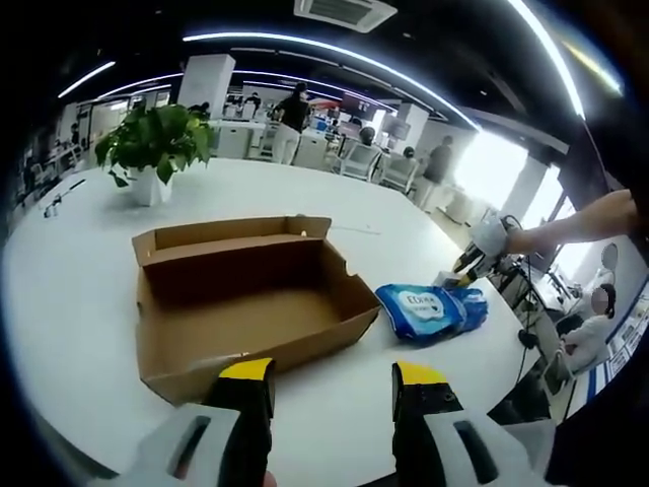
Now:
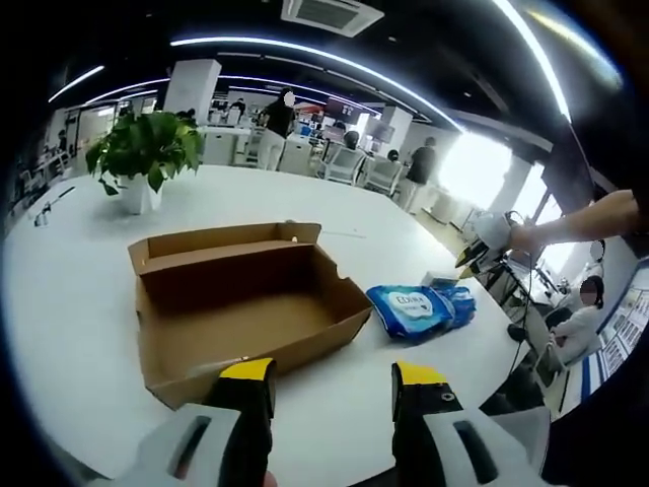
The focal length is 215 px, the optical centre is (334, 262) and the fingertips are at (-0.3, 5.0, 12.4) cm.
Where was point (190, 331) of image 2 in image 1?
[191, 324]
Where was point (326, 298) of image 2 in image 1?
[333, 295]
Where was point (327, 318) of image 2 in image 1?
[333, 315]
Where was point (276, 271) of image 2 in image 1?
[283, 265]
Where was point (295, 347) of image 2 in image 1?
[301, 343]
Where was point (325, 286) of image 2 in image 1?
[332, 282]
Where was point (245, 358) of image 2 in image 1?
[245, 354]
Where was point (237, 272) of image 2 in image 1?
[243, 265]
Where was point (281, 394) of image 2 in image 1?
[282, 392]
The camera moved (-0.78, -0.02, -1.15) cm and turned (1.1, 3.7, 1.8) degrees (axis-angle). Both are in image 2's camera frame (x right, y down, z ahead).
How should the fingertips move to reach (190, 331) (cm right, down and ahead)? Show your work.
Match in image 1: (191, 324)
Lens distortion: too large to triangulate
Depth by eye ≈ 24.7 cm
Right of the camera ≈ -20.8 cm
Down from the camera ≈ 9.9 cm
Offset = (right, down, depth) − fingertips = (-20.8, 9.9, 24.7) − (-0.3, 5.0, 12.4) = (-20.5, 4.9, 12.3) cm
Between the fingers? no
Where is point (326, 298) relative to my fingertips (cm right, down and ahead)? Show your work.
Match in image 1: (333, 295)
Lens distortion: small
Corrected for the turn = (333, 295) rotated by (-1.1, -3.7, -1.8) degrees = (320, 300)
Parallax in x = 320 − 326 = -6 px, too small to triangulate
Depth by eye ≈ 36.1 cm
Right of the camera = (x − centre x) × depth / focal length = (326 − 334) × 36.1 / 215 = -1.3 cm
Down from the camera = (y − centre y) × depth / focal length = (298 − 262) × 36.1 / 215 = 6.0 cm
Offset = (right, down, depth) − fingertips = (-1.3, 6.0, 36.1) − (-0.3, 5.0, 12.4) = (-1.0, 1.0, 23.7) cm
Between the fingers? no
